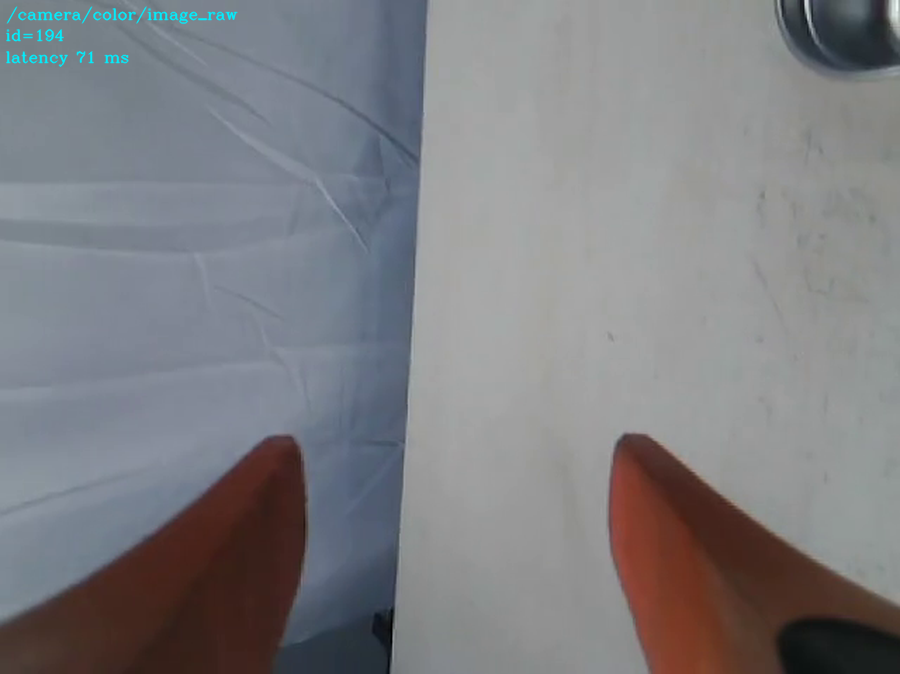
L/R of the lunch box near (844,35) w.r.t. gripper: Right
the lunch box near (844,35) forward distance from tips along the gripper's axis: 0.174 m
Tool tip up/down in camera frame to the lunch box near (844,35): Up
